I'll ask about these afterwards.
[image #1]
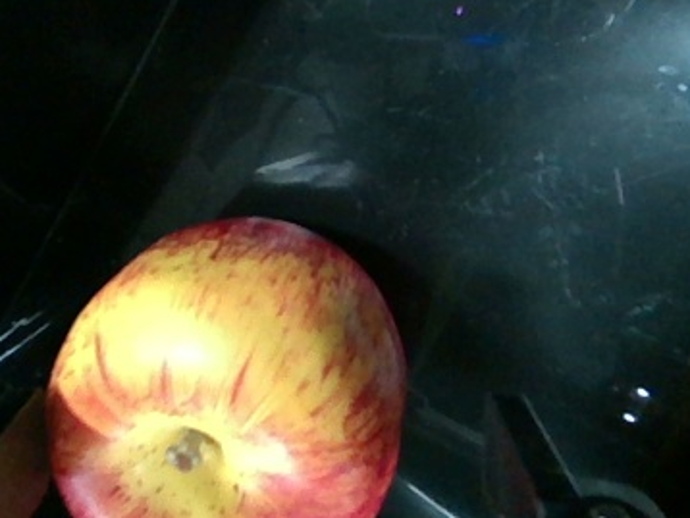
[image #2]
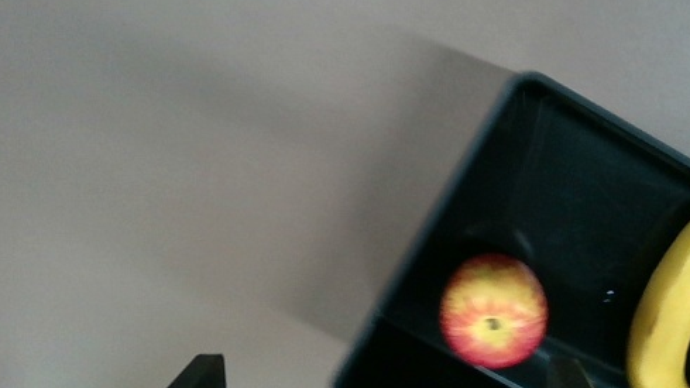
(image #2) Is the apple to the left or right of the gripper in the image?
Right.

